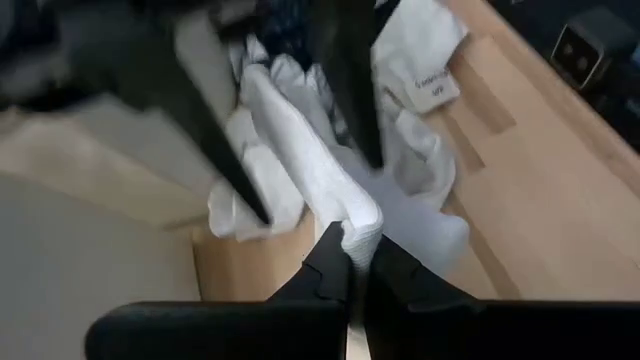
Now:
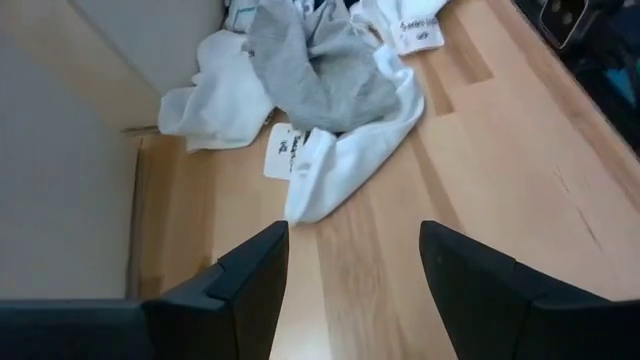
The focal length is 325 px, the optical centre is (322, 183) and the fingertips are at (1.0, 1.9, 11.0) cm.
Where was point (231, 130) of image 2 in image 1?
[276, 215]
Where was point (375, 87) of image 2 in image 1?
[408, 165]
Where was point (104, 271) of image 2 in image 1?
out of view
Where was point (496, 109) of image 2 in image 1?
[527, 160]
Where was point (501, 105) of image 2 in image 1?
[531, 155]
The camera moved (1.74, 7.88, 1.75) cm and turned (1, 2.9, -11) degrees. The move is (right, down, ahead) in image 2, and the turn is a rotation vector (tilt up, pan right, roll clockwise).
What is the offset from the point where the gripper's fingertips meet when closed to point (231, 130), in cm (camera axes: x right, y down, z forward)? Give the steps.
Match in image 1: (276, 215)
Lens distortion: small
With the camera's turn undone = (276, 215) rotated by (-1, -2.9, 11) degrees = (253, 210)
Shift in y = 210 - 130 = 80 px
Pixels from centre = 210 - 183 = 27 px
Depth = (focal length * move down - pixels from centre * move ahead) / shift = (325 * 7.88 - 27 * 1.75) / 80 = (2561 - 47.25) / 80 = 2513.75 / 80 = 31.4 cm
Right of the camera = (x - centre x) * depth / focal length = (231 - 322) * 31.4 / 325 = -8.8 cm
Down from the camera = (y - centre y) * depth / focal length = (130 - 183) * 31.4 / 325 = -5.1 cm
Offset = (right, down, depth) - fingertips = (-8.8, -5.1, 31.4) - (1.0, 1.9, 11.0) = (-9.8, -7.0, 20.4) cm
Is that point where the fingertips would close? no
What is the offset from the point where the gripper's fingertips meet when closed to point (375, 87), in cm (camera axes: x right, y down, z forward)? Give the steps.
Match in image 1: (408, 165)
Lens distortion: small
With the camera's turn undone = (408, 165) rotated by (-1, -2.9, 11) degrees = (392, 186)
Shift in y = 186 - 87 = 99 px
Pixels from centre = 186 - 183 = 3 px
Depth = (focal length * move down - pixels from centre * move ahead) / shift = (325 * 7.88 - 3 * 1.75) / 99 = (2561 - 5.25) / 99 = 2555.75 / 99 = 25.8 cm
Right of the camera = (x - centre x) * depth / focal length = (375 - 322) * 25.8 / 325 = 4.2 cm
Down from the camera = (y - centre y) * depth / focal length = (87 - 183) * 25.8 / 325 = -7.6 cm
Offset = (right, down, depth) - fingertips = (4.2, -7.6, 25.8) - (1.0, 1.9, 11.0) = (3.2, -9.5, 14.8) cm
Is that point where the fingertips would close? no
